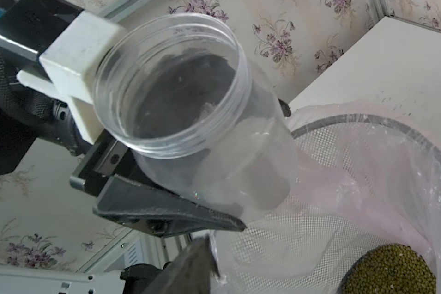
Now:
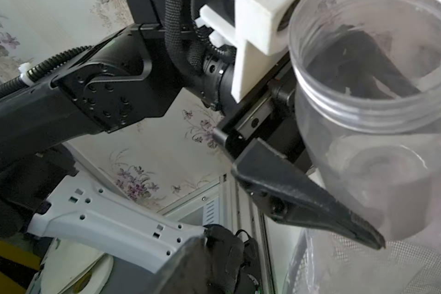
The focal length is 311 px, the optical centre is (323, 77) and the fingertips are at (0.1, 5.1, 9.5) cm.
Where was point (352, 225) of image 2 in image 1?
[214, 221]
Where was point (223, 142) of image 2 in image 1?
[82, 186]
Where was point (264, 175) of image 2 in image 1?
[126, 205]
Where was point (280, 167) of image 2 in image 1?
[140, 194]
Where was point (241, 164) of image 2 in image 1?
[101, 203]
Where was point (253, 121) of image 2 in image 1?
[113, 158]
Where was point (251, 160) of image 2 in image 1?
[111, 196]
